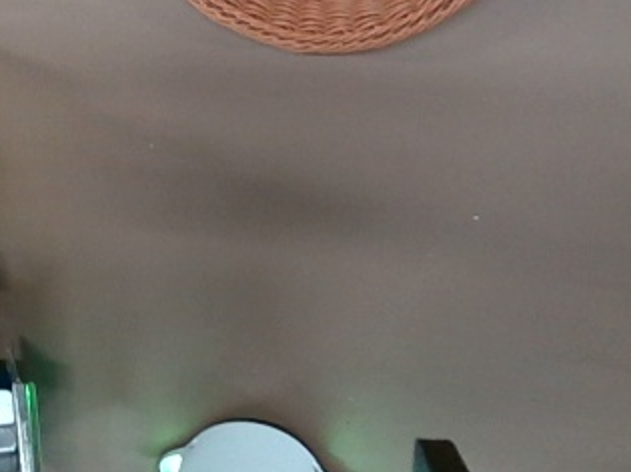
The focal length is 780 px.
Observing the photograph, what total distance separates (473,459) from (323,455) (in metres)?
0.142

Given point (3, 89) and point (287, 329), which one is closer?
point (3, 89)

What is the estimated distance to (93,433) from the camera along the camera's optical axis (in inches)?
31.29

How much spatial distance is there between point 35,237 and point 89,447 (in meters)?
0.244

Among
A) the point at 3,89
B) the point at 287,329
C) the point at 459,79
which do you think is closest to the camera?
the point at 459,79

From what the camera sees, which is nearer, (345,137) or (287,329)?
(345,137)

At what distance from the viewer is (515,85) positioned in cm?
59.2

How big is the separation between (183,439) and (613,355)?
1.352 feet

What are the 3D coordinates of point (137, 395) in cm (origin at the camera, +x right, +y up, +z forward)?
(-17.8, -15.8, 76.6)

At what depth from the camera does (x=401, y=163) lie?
2.063 ft

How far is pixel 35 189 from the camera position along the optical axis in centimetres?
68.0

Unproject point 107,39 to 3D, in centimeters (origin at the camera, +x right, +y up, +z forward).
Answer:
(-16.9, 16.0, 61.2)

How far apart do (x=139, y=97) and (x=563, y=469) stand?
50.7 cm

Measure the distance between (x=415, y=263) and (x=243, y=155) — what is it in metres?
0.171

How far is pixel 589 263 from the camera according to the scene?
648 mm

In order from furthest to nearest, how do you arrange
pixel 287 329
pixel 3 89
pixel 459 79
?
pixel 287 329, pixel 3 89, pixel 459 79

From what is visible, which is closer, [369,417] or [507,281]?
[507,281]

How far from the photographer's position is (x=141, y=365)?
75.0 centimetres

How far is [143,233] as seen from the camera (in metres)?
0.686

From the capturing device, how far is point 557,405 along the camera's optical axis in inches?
27.94

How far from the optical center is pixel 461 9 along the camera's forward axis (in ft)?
1.877

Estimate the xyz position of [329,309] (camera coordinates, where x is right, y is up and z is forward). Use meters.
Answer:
(0.011, -0.064, 0.696)

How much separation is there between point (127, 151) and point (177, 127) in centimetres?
5.1
